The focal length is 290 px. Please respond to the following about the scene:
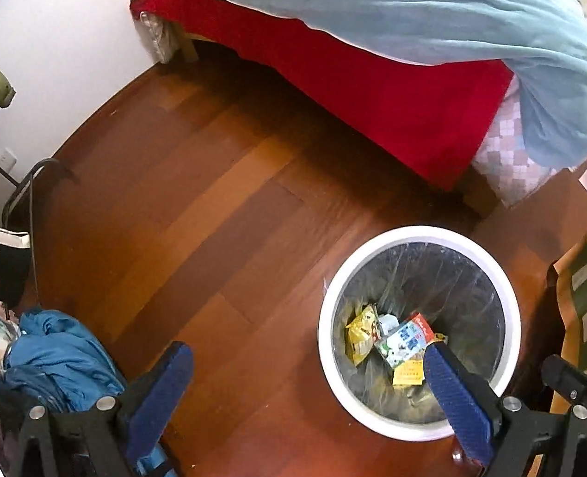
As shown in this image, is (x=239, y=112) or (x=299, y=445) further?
(x=239, y=112)

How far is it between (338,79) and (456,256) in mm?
465

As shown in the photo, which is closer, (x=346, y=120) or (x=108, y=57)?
(x=346, y=120)

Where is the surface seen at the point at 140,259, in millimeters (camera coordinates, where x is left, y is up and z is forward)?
(409, -50, 679)

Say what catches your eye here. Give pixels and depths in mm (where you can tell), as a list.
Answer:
- light blue duvet (443, 7)
- blue garment (59, 368)
- blue-and-red milk carton (406, 340): 384 mm
- white round trash bin (508, 299): 265 mm
- red sheet (351, 72): 517 mm
- yellow snack bag (360, 333): 408 mm

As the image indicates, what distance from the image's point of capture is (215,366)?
1.766ft

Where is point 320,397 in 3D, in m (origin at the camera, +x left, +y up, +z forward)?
(-0.050, -0.307, 0.487)

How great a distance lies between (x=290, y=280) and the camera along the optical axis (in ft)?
1.98

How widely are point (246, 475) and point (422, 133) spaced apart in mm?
784

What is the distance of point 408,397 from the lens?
1.132 ft

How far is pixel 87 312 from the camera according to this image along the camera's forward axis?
2.074 ft

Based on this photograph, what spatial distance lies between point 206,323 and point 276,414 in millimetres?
246

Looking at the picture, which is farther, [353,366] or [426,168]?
[426,168]

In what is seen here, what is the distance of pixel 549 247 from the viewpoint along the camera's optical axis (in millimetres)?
541

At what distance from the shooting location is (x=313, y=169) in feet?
2.39

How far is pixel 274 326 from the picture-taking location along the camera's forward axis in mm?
563

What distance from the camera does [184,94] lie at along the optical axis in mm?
991

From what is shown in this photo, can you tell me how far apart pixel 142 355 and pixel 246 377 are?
269 mm
